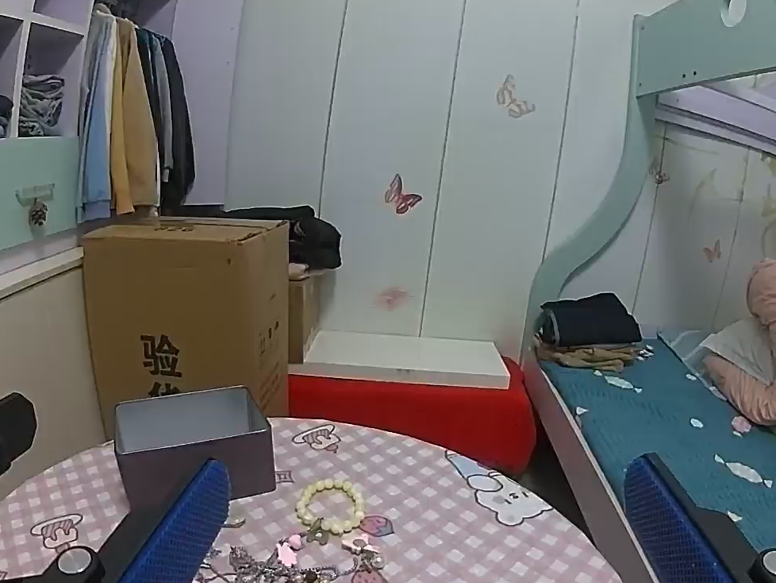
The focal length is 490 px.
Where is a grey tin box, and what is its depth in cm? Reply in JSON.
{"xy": [159, 429], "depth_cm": 43.4}
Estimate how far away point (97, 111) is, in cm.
94.7
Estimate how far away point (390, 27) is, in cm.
143.3
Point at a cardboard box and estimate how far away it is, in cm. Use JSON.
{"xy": [305, 293], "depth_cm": 143.1}
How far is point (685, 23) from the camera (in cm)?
110.4
